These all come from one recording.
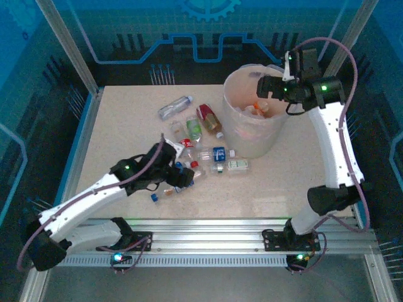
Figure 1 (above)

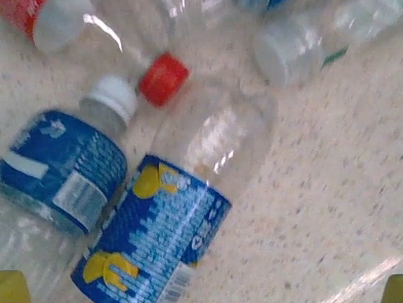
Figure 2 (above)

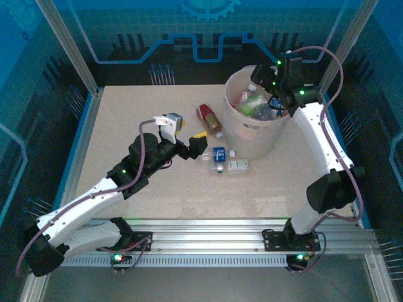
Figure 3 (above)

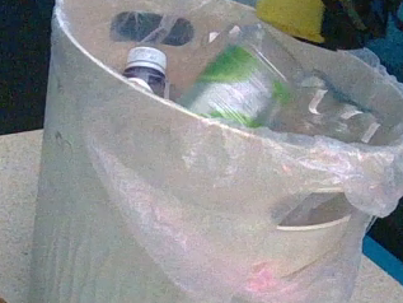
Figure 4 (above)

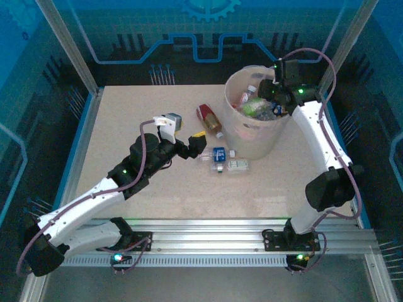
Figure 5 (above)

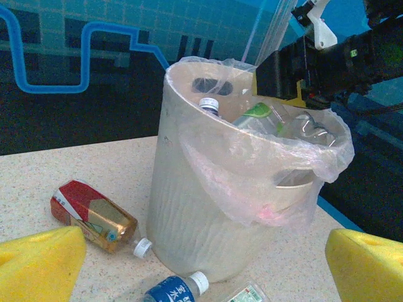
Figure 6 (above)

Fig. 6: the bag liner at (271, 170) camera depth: 24.4 cm
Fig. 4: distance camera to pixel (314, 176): 24.7 cm
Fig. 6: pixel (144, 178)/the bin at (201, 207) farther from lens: pixel (144, 178)
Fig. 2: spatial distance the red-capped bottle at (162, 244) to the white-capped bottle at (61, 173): 6.0 cm
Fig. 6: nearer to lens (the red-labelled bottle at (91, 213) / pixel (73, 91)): the red-labelled bottle at (91, 213)
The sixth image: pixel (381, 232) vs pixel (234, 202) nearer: pixel (234, 202)
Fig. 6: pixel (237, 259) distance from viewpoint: 37.7 cm
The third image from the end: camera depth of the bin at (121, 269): 30.7 cm
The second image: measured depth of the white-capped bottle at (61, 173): 19.3 cm
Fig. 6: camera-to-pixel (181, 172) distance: 30.2 cm
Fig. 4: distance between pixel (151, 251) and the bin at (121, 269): 6.0 cm
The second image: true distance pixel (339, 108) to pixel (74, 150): 18.3 cm
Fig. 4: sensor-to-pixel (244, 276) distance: 29.1 cm
